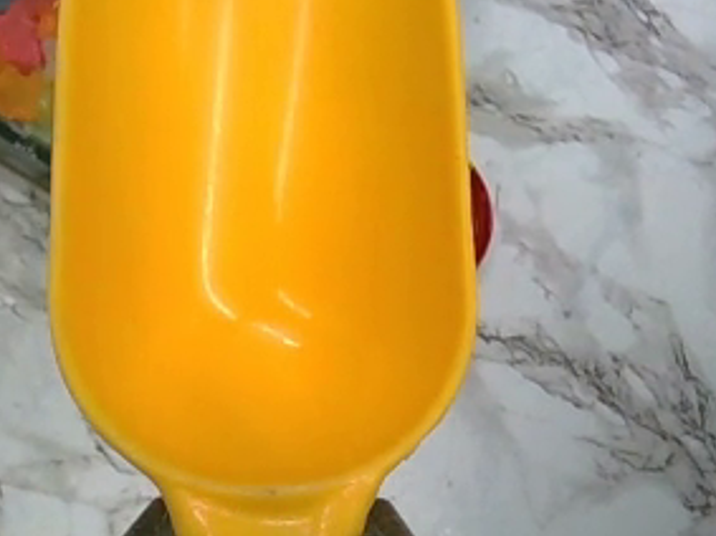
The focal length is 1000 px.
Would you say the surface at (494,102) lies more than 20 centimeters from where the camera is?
yes
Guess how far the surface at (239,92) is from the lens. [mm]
145
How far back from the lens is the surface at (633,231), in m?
0.433
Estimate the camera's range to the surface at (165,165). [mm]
140
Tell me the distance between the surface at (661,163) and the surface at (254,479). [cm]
36.2
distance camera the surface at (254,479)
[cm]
11.9
